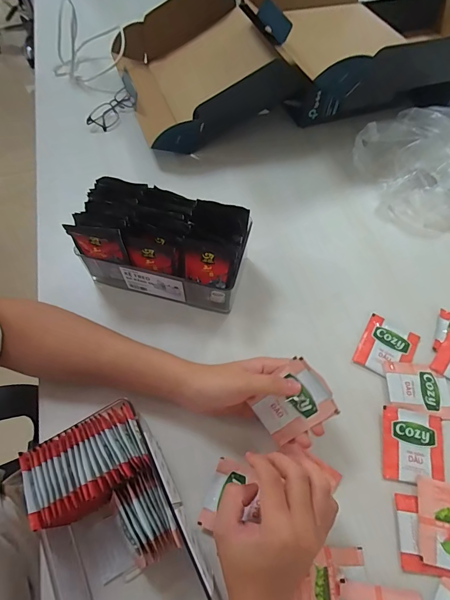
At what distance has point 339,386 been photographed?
41.9cm

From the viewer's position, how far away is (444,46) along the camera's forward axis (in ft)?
1.81

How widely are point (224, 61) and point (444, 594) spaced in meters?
0.93

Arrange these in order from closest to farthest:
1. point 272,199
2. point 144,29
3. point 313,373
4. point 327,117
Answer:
1. point 313,373
2. point 272,199
3. point 327,117
4. point 144,29

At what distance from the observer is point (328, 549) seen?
1.101 ft

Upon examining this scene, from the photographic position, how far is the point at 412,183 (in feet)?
1.82

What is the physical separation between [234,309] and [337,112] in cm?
45.2

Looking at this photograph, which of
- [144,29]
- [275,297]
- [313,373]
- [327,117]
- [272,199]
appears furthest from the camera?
[144,29]

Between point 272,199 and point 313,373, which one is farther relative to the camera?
point 272,199

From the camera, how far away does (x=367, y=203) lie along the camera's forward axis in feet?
1.86

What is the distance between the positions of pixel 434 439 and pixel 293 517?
0.683 feet

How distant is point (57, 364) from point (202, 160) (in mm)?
418

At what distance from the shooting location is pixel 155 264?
0.42m

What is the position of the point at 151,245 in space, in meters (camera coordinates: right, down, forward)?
(-0.087, -0.065, 0.406)

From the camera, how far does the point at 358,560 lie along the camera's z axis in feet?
1.09

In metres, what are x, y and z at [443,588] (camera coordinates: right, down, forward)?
(0.204, 0.269, 0.322)

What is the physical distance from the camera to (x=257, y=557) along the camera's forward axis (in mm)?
276

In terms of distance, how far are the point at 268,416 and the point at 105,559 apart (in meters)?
0.21

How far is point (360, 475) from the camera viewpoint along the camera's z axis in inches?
14.50

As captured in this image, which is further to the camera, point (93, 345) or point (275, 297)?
point (275, 297)

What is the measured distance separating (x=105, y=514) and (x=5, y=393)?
276 millimetres

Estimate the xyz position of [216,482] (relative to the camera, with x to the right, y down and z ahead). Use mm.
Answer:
(-8, 188, 353)

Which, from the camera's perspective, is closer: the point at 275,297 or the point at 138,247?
the point at 138,247
